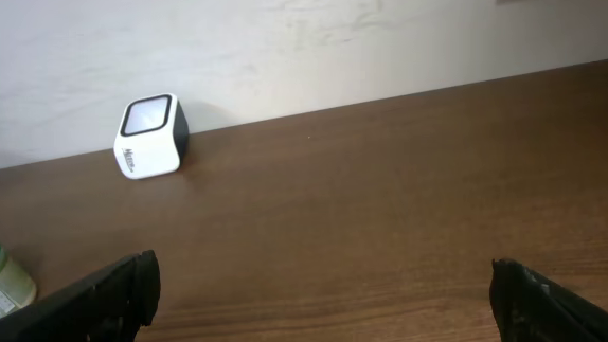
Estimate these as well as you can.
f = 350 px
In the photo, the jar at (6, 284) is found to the left of the gripper.
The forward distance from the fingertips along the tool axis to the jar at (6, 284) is 0.16 meters.
